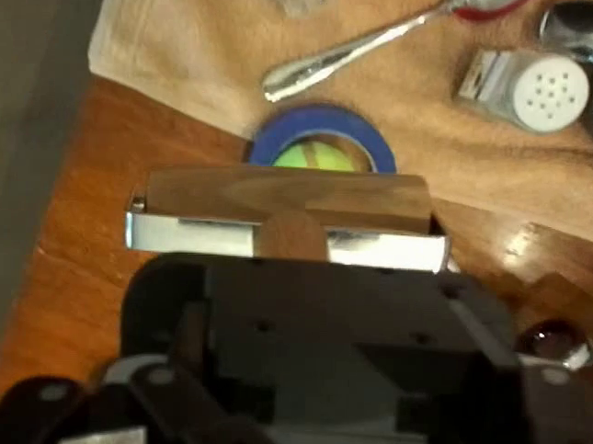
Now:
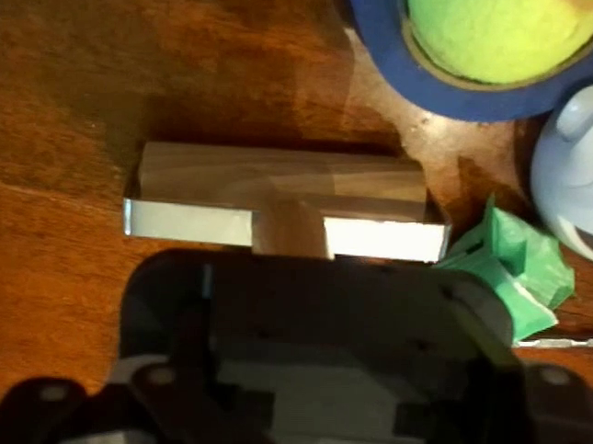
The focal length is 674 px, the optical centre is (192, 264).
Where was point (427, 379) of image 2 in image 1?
moved
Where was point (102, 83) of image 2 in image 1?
[115, 207]
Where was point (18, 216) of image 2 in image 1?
[50, 276]
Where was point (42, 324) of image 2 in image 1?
[46, 350]
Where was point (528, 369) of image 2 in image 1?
on the gripper
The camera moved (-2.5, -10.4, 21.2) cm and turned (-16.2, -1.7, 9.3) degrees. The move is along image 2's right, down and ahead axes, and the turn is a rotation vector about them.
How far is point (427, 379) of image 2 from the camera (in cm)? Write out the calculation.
In image 1: it moved, so can't triangulate
Depth ≈ 13.8 cm
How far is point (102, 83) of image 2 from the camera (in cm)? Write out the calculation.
In image 1: (115, 207)
Lens distortion: small
Without the rotation = (115, 207) rotated by (16.2, 1.7, -9.3) degrees = (106, 19)
Shift in y = 19 − 83 = -64 px
Pixels from centre = 19 − 264 = -245 px
Depth = (focal length × move down − pixels from centre × move ahead) ÷ shift = (674 × (-10.4) − (-245) × 21.2) ÷ (-64) = (-7009.6 − (-5194)) ÷ (-64) = -1815.6 ÷ (-64) = 28.4 cm
